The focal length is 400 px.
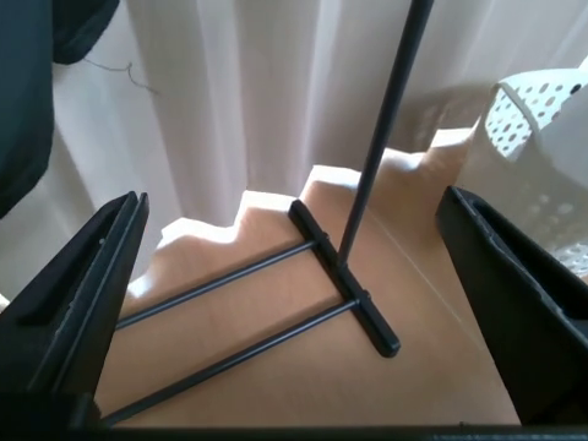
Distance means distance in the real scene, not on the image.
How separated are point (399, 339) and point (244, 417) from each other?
13.72 inches

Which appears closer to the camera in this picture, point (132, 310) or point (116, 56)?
point (116, 56)

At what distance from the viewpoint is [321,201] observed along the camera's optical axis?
107.1cm

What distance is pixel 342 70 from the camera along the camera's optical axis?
2.840ft

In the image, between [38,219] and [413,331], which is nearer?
[38,219]

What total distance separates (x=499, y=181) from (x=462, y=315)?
29.4 cm

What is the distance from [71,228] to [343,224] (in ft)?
2.034

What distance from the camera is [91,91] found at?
0.540 m

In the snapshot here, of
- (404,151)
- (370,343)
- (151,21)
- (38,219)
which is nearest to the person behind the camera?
(151,21)

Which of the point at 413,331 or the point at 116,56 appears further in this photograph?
the point at 413,331

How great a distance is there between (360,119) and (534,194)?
40.4 centimetres

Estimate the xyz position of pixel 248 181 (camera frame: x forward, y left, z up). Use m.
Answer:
(0.974, 0.116, 0.094)

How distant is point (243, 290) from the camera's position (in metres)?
0.890

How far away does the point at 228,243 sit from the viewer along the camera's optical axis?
38.04 inches

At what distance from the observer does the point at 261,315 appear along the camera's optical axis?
33.65 inches

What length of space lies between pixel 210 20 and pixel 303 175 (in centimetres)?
45.9

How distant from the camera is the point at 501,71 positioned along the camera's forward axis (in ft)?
3.625

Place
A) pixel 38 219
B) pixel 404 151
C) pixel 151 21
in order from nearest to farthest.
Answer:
pixel 151 21, pixel 38 219, pixel 404 151

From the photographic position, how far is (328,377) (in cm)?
78.5

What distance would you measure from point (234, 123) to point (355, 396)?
1.884 ft

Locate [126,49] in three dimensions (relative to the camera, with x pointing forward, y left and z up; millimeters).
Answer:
(578, 250, 255)

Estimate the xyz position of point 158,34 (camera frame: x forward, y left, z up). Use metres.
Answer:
(0.565, 0.197, 0.269)

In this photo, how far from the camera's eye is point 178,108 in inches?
26.40
